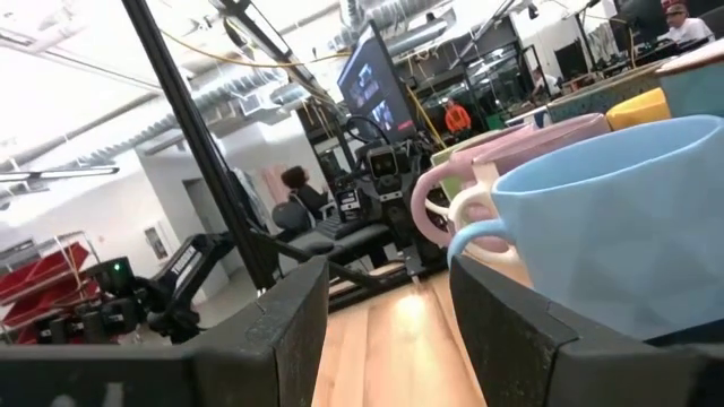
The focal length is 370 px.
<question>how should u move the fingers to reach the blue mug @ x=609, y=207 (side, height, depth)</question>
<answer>78mm right / 10mm up / 25mm forward</answer>
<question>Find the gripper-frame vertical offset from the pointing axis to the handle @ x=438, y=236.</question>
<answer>105mm down</answer>
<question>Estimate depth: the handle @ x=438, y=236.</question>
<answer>375mm</answer>
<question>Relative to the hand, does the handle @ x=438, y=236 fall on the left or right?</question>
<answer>right</answer>
